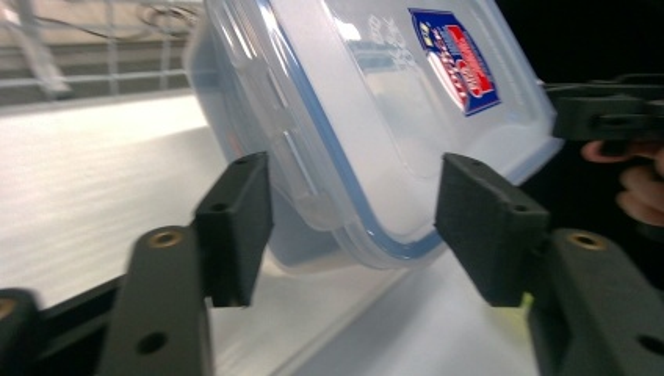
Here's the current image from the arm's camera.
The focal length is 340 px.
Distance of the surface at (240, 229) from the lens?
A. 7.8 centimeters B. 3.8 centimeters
A. 7.8 centimeters
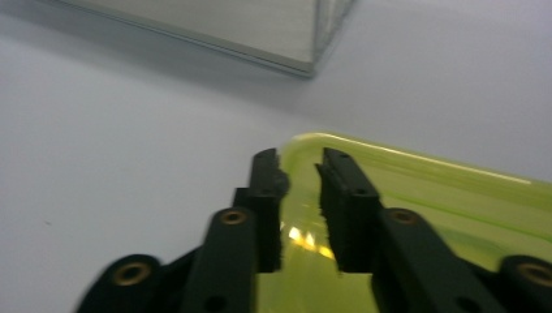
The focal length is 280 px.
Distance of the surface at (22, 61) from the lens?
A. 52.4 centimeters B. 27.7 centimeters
B. 27.7 centimeters
